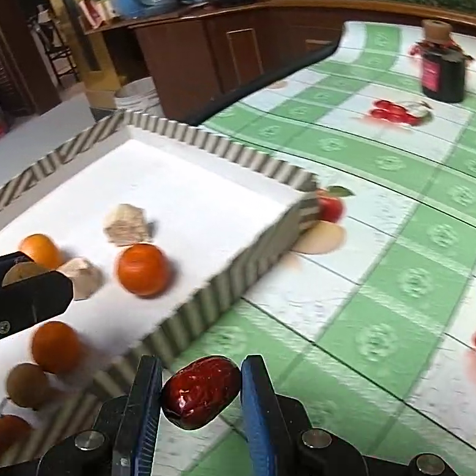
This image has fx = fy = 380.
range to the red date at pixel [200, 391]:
111mm
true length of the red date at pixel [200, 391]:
28mm
